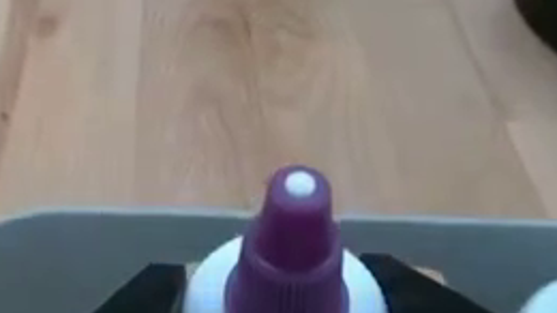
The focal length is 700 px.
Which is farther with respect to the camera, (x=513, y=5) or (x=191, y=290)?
(x=513, y=5)

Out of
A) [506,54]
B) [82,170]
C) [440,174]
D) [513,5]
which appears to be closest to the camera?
[82,170]

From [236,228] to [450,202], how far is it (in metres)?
0.138

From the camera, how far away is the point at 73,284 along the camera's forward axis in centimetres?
12.2

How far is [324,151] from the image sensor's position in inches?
10.11

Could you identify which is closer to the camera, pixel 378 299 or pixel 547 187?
pixel 378 299

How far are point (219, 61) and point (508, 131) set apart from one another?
116mm

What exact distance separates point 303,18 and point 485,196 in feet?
0.375

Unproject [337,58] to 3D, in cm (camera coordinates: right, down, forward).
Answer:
(2.4, -4.1, 29.5)

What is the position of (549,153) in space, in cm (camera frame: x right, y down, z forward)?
(10.0, -0.1, 27.1)

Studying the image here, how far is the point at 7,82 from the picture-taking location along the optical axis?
0.856ft

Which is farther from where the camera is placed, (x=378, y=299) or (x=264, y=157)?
(x=264, y=157)

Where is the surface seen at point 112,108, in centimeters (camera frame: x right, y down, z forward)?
(-6.3, -1.8, 25.8)

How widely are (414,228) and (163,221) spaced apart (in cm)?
4.5

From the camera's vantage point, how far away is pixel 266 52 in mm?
292

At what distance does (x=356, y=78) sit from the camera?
0.288 metres

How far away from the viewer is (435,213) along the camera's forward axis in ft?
0.803

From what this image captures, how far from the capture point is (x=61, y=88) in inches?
10.30

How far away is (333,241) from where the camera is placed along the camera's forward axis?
81 millimetres

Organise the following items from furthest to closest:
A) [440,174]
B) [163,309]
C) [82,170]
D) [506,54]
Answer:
[506,54], [440,174], [82,170], [163,309]

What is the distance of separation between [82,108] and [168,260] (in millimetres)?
146

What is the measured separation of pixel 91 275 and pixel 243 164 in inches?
5.02

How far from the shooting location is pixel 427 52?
1.005 ft
